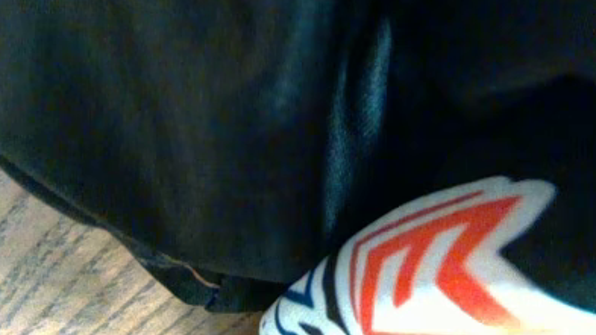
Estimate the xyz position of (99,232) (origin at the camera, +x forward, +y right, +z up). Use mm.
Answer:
(95, -38, -13)

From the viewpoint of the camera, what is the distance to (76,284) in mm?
101

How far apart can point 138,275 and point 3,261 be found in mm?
25

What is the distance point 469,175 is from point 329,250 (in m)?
0.019

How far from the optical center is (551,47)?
45 millimetres

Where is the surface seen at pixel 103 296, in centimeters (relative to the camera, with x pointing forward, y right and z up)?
(10.3, -4.1, -2.7)

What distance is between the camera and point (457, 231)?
47mm

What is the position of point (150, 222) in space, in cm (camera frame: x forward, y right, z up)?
(5.4, -1.6, -0.6)

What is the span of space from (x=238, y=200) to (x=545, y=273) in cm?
2.9

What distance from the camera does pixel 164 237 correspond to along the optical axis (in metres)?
0.055

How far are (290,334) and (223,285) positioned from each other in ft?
0.041

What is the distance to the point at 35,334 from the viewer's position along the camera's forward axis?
106mm

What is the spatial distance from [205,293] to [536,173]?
0.166 ft

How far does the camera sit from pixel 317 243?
2.27 inches

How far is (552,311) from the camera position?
0.041 m

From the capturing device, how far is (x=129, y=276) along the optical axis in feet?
0.332

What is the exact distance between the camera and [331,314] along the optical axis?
0.060 metres
